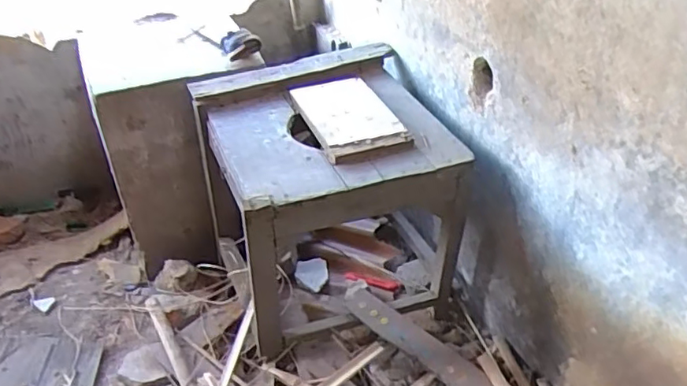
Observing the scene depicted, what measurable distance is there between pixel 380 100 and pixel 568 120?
14.95 inches

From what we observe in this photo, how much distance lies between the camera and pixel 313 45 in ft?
5.070

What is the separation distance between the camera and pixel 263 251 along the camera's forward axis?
1042 millimetres

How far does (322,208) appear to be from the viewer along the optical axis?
3.213 feet

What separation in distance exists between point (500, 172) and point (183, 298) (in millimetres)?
700

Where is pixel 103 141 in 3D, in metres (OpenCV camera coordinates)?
(-0.518, -0.111, 1.293)

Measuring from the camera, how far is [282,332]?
3.839 feet

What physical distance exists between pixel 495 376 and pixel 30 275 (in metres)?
1.063

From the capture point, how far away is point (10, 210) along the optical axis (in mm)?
1557

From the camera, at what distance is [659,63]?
72.1 cm

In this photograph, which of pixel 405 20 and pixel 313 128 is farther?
pixel 405 20

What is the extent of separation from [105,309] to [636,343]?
1.028 meters

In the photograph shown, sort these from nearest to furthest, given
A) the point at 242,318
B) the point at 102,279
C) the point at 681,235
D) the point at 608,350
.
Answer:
the point at 681,235 → the point at 608,350 → the point at 242,318 → the point at 102,279

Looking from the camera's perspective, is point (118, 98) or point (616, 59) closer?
point (616, 59)

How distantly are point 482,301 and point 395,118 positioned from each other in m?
0.445

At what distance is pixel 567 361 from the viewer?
105.8 centimetres

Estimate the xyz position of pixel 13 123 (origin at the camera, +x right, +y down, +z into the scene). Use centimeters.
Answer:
(-79.0, -16.7, 143.4)

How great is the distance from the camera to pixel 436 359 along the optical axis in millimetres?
1159

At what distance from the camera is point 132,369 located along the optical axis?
1.178 m

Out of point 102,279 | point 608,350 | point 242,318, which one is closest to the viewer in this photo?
point 608,350

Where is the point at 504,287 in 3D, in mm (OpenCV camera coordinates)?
(319, 188, 1185)

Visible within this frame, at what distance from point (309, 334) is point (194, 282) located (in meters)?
0.310

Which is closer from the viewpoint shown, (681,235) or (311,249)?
(681,235)
